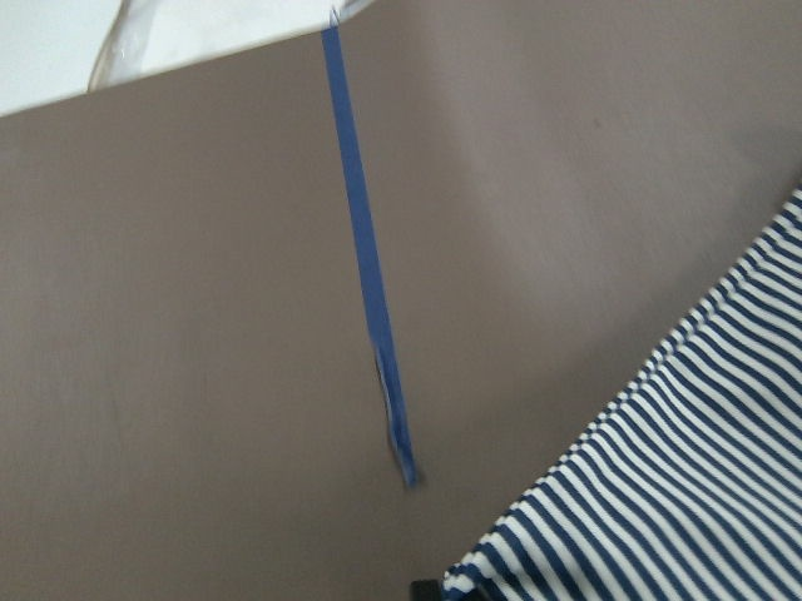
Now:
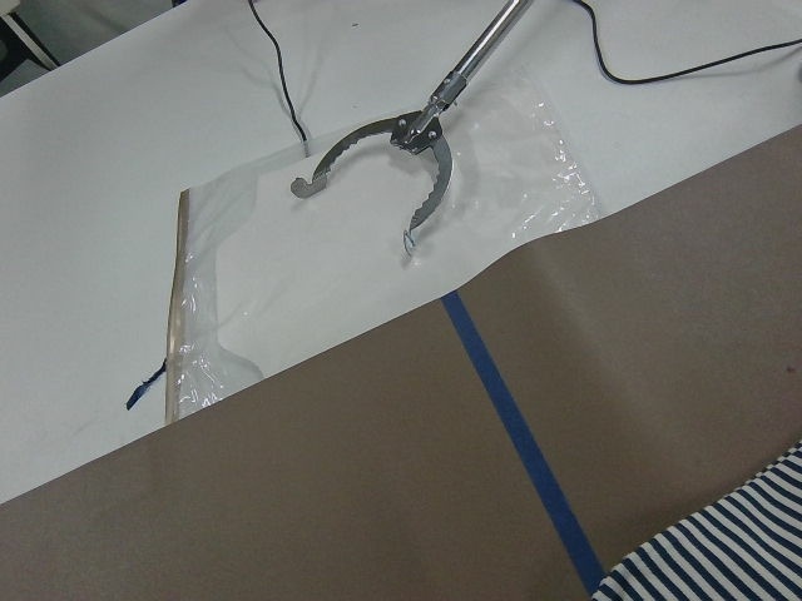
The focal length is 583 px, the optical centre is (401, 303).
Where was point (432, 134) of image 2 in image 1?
out of view
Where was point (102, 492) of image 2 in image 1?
out of view
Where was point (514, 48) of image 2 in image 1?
out of view
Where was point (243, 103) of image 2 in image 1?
out of view
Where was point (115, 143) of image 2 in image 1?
out of view
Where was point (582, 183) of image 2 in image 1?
hidden
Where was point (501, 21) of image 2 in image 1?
out of view
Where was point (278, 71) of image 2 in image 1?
out of view
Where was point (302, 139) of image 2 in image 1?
out of view
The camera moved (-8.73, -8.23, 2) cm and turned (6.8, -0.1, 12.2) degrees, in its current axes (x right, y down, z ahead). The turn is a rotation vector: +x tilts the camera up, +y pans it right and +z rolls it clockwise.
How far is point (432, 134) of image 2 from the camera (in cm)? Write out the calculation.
In image 1: out of view, so can't triangulate
Depth by eye ~ 50.7 cm
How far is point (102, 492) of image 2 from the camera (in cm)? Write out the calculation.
In image 1: out of view, so can't triangulate
Depth by eye ~ 32.8 cm
